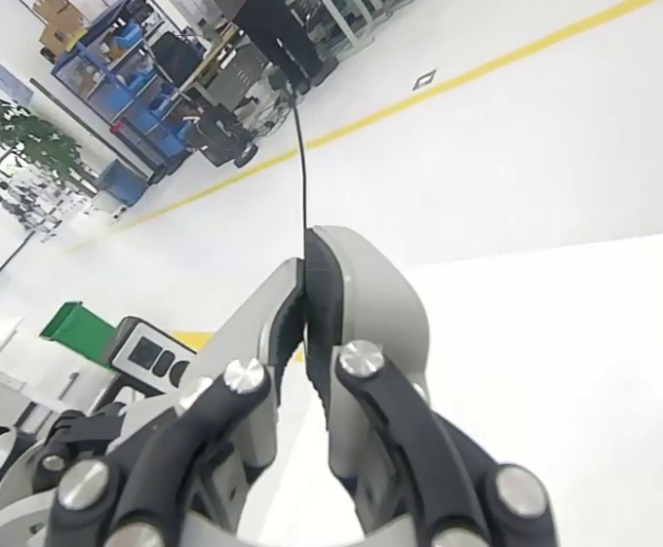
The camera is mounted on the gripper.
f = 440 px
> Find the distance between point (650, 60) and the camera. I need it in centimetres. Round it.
around 156cm
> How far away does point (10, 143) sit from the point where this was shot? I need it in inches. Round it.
around 189in
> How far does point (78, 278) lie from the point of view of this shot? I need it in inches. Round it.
around 172in
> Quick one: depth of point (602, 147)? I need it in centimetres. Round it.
around 147cm
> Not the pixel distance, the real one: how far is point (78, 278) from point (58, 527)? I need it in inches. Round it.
around 199in
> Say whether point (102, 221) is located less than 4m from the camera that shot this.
no
